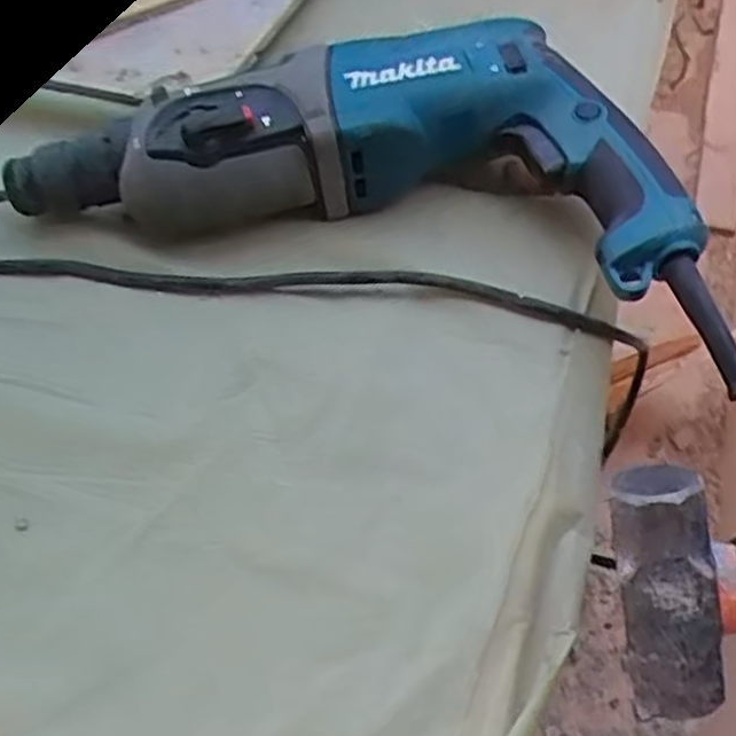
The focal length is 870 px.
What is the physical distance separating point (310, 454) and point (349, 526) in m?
0.044

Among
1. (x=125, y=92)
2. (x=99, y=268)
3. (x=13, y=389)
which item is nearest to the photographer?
(x=13, y=389)

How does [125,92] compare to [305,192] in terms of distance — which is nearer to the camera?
[305,192]

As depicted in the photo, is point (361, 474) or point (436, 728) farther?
point (361, 474)

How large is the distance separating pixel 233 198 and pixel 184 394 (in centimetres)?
12.7

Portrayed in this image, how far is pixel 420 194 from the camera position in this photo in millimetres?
549

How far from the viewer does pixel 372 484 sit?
17.10 inches

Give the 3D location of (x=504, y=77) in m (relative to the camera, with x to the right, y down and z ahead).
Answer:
(0.081, -0.171, 0.517)

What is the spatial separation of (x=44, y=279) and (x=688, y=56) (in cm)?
95.5

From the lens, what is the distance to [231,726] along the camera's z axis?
0.362 m

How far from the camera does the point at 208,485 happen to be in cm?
43.5

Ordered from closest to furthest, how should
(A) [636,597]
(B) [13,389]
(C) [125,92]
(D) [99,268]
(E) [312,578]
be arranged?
(A) [636,597]
(E) [312,578]
(B) [13,389]
(D) [99,268]
(C) [125,92]

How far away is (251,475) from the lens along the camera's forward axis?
0.435 meters

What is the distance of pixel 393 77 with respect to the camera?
0.520m

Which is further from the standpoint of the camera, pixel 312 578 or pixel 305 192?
pixel 305 192

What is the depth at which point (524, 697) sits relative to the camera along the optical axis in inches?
14.54

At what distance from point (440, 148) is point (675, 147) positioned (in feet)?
1.879

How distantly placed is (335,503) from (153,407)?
0.115 meters

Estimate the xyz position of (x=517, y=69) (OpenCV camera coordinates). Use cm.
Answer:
(8.9, -17.7, 52.1)

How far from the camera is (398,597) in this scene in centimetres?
39.5

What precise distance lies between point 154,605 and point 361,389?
0.500 ft

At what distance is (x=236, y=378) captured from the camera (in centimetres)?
46.8

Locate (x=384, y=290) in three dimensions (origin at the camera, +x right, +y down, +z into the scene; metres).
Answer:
(0.010, -0.045, 0.505)
